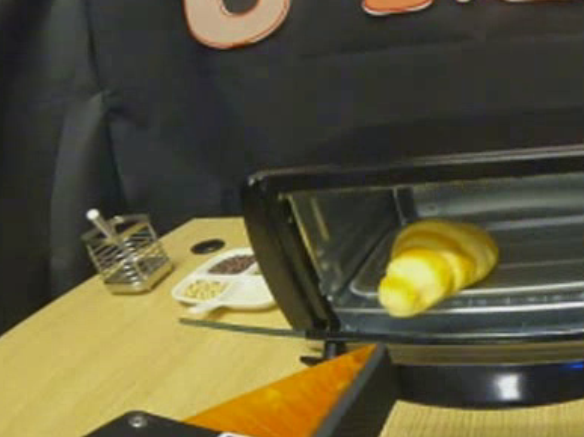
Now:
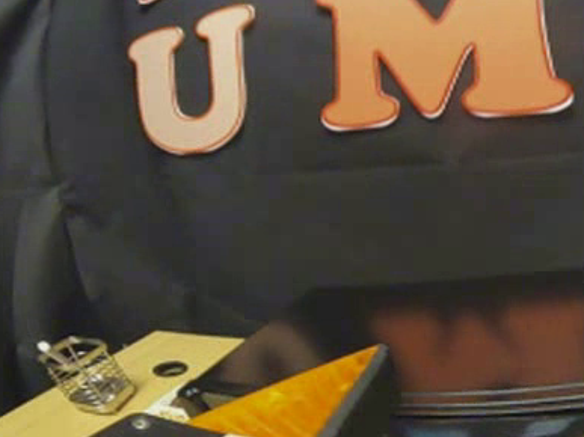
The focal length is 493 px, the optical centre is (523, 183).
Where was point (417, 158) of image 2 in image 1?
[450, 37]
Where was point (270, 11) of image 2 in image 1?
out of view
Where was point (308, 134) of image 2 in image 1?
[349, 21]
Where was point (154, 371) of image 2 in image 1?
[192, 250]
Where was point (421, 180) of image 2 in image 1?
[453, 60]
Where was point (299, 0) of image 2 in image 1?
out of view
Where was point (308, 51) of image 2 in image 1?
out of view
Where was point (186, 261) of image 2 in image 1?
[228, 149]
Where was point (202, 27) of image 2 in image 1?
out of view
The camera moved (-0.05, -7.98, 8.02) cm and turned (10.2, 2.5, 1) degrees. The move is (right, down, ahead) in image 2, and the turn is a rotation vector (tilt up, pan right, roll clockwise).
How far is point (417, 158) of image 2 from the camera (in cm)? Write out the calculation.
In image 1: (450, 37)
Lens distortion: too large to triangulate
Estimated depth ≈ 70.0 cm
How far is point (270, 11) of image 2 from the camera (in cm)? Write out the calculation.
In image 1: out of view, so can't triangulate
Estimated depth ≈ 67.4 cm
